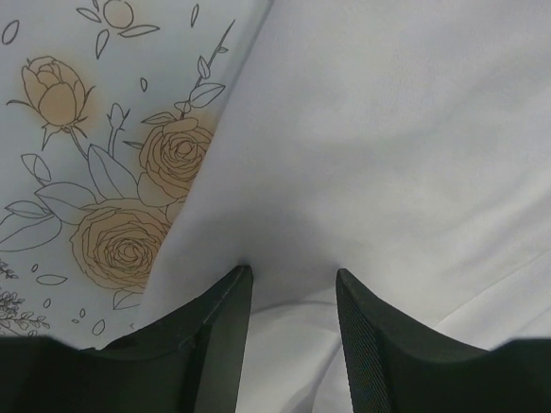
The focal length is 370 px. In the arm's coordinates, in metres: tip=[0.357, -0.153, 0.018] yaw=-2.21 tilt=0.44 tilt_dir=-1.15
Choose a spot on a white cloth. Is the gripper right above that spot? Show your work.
White cloth: pixel (411, 144)
Spot straight below the gripper: (289, 272)
Gap right in the image ≈ 0.045 m
Gap up in the image ≈ 0.051 m
Image right, in the arm's axes = (cos(yaw), sin(yaw)) = (cos(-2.21), sin(-2.21)) = (-0.597, -0.803)
Image up, in the arm's axes = (-sin(yaw), cos(yaw)) = (0.803, -0.597)
Move = gap right × image right + gap up × image up = 0.045 × (-0.597, -0.803) + 0.051 × (0.803, -0.597) = (0.014, -0.067) m
Goal = tip + move = (0.357, -0.153) + (0.014, -0.067) = (0.371, -0.220) m
Length of the move = √(0.014² + (-0.067)²) = 0.068 m
Lined up (within 0.02 m)? 0.068 ≥ 0.02, so no
